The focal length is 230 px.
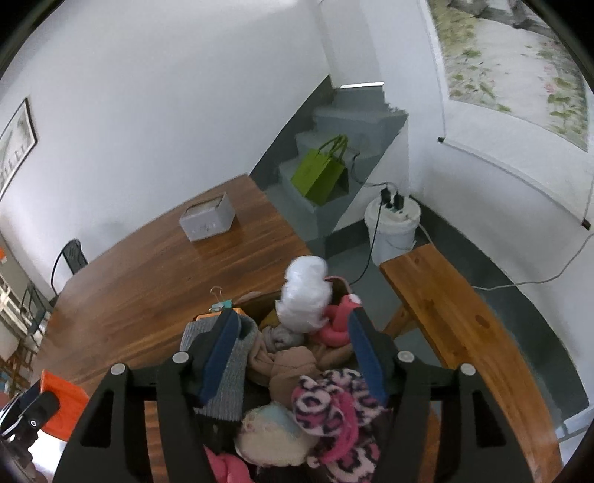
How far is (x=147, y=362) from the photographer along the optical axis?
26.7 cm

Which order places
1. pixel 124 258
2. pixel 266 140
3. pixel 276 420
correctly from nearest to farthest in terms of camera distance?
1. pixel 276 420
2. pixel 124 258
3. pixel 266 140

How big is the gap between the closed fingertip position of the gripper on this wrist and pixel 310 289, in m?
0.07

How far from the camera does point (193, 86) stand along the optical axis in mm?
1287

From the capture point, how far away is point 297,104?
1620 millimetres

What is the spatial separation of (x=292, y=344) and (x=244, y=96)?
6.123 ft

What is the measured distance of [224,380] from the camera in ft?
0.46

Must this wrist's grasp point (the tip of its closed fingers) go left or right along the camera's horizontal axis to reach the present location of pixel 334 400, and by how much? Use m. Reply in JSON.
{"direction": "right", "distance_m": 0.024}

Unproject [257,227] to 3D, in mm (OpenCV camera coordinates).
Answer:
(-71, -54, 461)

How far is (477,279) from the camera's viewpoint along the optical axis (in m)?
0.88

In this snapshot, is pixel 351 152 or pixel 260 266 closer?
pixel 260 266

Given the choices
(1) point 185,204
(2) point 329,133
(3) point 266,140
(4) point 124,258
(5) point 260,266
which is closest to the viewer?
(5) point 260,266

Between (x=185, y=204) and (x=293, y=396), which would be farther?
(x=185, y=204)

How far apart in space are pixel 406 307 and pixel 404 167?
0.95 meters

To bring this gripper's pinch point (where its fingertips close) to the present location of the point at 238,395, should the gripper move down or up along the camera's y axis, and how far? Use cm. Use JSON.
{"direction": "down", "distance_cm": 6.7}

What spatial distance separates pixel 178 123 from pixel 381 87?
1.50 metres

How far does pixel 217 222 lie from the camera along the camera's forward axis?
0.47 m

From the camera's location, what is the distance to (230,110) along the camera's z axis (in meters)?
1.50

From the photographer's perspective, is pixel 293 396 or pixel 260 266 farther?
pixel 260 266

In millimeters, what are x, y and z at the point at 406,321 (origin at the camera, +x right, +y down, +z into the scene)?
(366, 219, 642)

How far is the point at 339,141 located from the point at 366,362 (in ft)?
4.14

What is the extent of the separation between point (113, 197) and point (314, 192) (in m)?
1.79

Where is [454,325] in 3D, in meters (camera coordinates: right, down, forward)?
(0.425, 0.188, 0.463)

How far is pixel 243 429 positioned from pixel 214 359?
9.5cm

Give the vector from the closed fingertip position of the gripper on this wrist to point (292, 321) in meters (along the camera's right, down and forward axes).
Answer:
(-0.001, 0.026, 0.075)

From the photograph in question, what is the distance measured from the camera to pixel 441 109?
0.71 meters

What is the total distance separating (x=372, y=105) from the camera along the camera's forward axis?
1.23m
